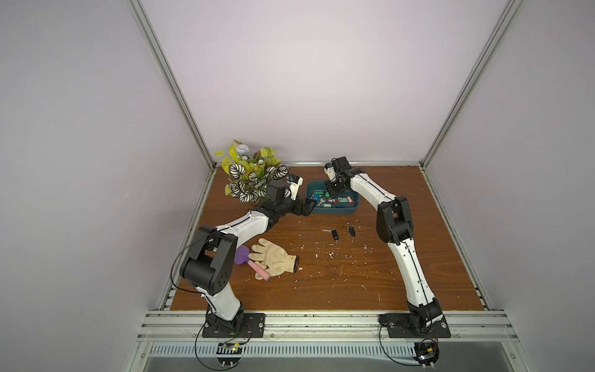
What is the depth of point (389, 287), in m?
0.833
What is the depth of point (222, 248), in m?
0.481
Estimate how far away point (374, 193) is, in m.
0.722
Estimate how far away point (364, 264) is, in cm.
88.7
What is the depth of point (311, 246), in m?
0.937
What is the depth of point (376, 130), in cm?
110.3
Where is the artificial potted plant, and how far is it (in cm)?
(252, 177), 87.4 cm
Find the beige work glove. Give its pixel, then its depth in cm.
(267, 255), 90.0 cm
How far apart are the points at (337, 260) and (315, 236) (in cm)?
13.7
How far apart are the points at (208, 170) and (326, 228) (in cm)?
75.9
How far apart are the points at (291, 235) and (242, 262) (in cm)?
22.5
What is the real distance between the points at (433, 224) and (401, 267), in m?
0.425
